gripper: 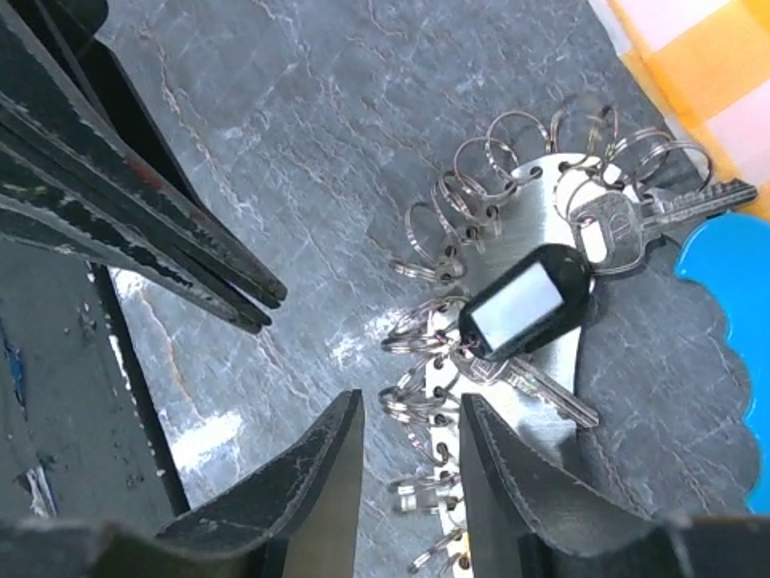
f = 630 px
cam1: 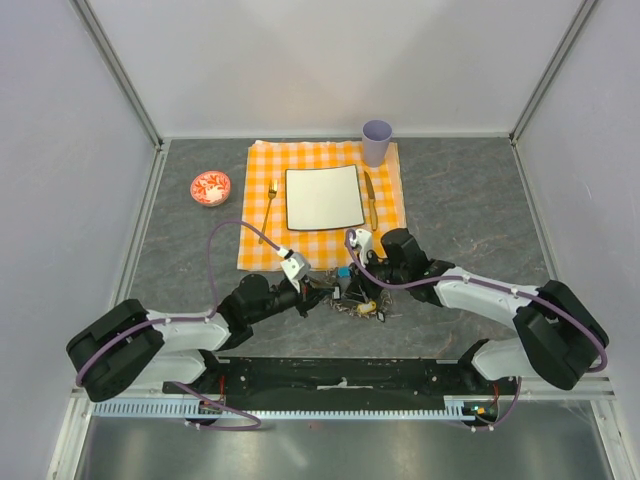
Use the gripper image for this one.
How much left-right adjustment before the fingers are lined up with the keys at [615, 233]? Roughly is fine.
right by 63 millimetres
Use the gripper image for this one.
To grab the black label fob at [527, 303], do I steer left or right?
right
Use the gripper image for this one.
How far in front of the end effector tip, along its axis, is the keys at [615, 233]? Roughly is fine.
65 millimetres
